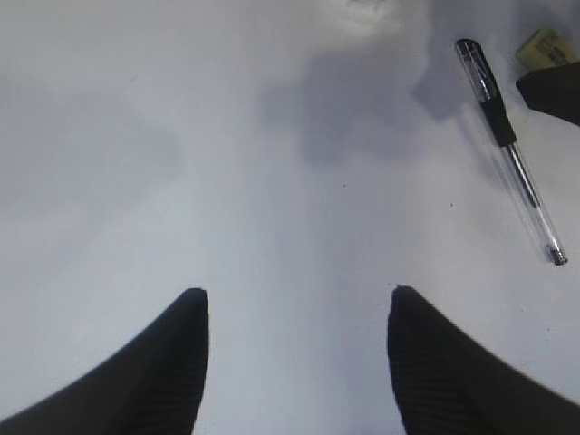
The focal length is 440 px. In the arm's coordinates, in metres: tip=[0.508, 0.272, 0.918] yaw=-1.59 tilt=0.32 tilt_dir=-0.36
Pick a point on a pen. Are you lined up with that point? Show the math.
Pen: pixel (484, 85)
Going straight down, the gripper lands at: (268, 239)
Error right in the image ≈ 0.126 m
Error up in the image ≈ 0.091 m
Image right, in the arm's axes = (cos(yaw), sin(yaw)) = (cos(-1.59), sin(-1.59)) = (-0.019, -1.000)
Image up, in the arm's axes = (-sin(yaw), cos(yaw)) = (1.000, -0.019)
Move = error right · image right + error up · image up = 0.126 · (-0.019, -1.000) + 0.091 · (1.000, -0.019) = (0.089, -0.128) m
Goal = tip + move = (0.508, 0.272) + (0.089, -0.128) = (0.597, 0.144) m
Distance to move = √(0.089² + (-0.128)²) = 0.156 m
Lined up (within 0.02 m)? 0.156 ≥ 0.02, so no
